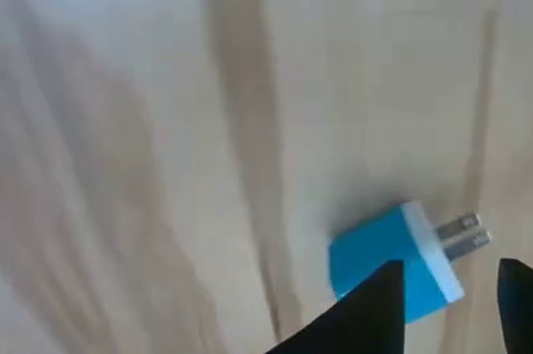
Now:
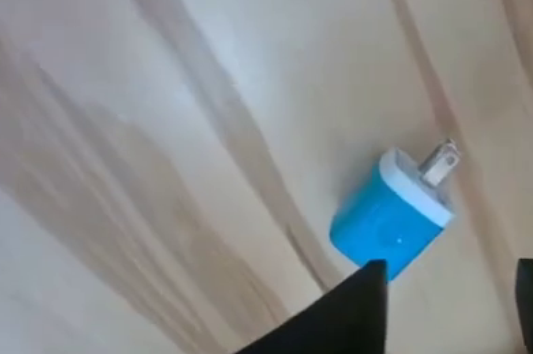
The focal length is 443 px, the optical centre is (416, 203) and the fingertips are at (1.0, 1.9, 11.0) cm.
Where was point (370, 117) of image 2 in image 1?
[404, 163]
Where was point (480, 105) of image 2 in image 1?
[507, 185]
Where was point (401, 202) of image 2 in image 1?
[417, 255]
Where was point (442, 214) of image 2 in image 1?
[453, 288]
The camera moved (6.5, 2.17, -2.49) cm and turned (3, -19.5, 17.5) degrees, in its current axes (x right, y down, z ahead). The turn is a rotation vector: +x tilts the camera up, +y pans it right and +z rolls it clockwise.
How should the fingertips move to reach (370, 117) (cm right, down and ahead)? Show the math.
Match in image 1: (404, 163)
Lens distortion: small
With the camera's turn undone = (404, 163) rotated by (-3, 19.5, -17.5) degrees = (548, 167)
Parallax in x = 548 − 370 = 178 px
Pixels from centre = 548 − 416 = 132 px
Depth = (focal length × move right − pixels from centre × move ahead) / parallax = (443 × 6.5 − 132 × (-2.49)) / 178 = (2879.5 − (-328.68)) / 178 = 3208.18 / 178 = 18.0 cm
Right of the camera = (x − centre x) × depth / focal length = (370 − 416) × 18.0 / 443 = -1.9 cm
Down from the camera = (y − centre y) × depth / focal length = (117 − 203) × 18.0 / 443 = -3.5 cm
From the fingertips = (right, down, depth) − fingertips = (-1.9, -3.5, 18.0) − (1.0, 1.9, 11.0) = (-2.9, -5.4, 7.0) cm
Is that point where the fingertips would close? no
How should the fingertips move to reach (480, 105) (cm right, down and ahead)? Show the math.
Match in image 1: (507, 185)
Lens distortion: small
With the camera's turn undone = (507, 185) rotated by (-3, 19.5, -17.5) degrees = (672, 152)
Parallax in x = 672 − 480 = 192 px
Pixels from centre = 672 − 416 = 256 px
Depth = (focal length × move right − pixels from centre × move ahead) / parallax = (443 × 6.5 − 256 × (-2.49)) / 192 = (2879.5 − (-637.44)) / 192 = 3516.94 / 192 = 18.3 cm
Right of the camera = (x − centre x) × depth / focal length = (480 − 416) × 18.3 / 443 = 2.6 cm
Down from the camera = (y − centre y) × depth / focal length = (105 − 203) × 18.3 / 443 = -4.0 cm
From the fingertips = (right, down, depth) − fingertips = (2.6, -4.0, 18.3) − (1.0, 1.9, 11.0) = (1.6, -5.9, 7.3) cm
Is that point where the fingertips would close? no
